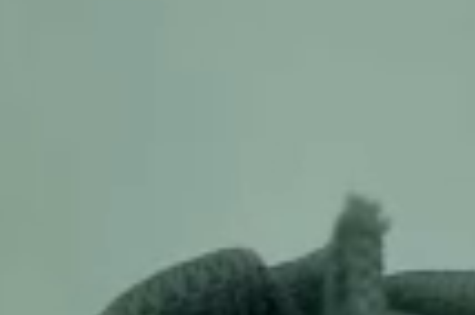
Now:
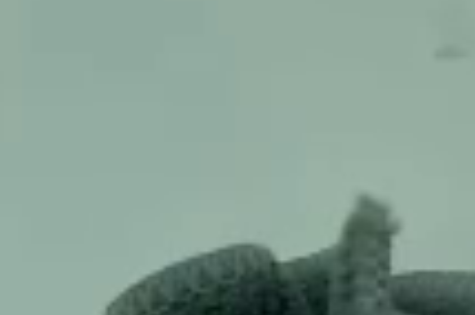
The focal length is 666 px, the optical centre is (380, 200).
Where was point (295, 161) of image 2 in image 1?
out of view
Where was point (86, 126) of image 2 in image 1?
out of view
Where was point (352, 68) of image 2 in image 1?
out of view
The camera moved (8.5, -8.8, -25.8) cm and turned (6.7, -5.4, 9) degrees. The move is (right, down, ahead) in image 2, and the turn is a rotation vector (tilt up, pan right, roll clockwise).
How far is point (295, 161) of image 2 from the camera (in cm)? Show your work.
Match in image 1: out of view, so can't triangulate
Estimated depth: about 58.6 cm
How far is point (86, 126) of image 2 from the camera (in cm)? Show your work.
Match in image 1: out of view, so can't triangulate
Estimated depth: about 63.7 cm
